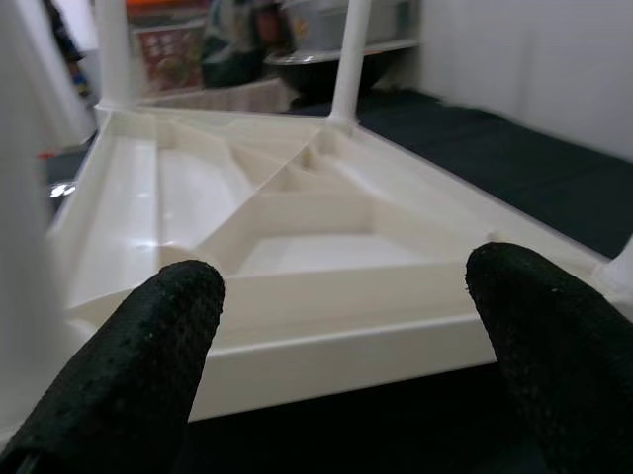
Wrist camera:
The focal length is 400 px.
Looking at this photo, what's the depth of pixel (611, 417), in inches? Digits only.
2
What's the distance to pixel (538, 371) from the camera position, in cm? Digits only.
7
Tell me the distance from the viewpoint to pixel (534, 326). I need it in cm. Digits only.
7
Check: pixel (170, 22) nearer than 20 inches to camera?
no
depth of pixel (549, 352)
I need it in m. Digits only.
0.07
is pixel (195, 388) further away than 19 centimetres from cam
no
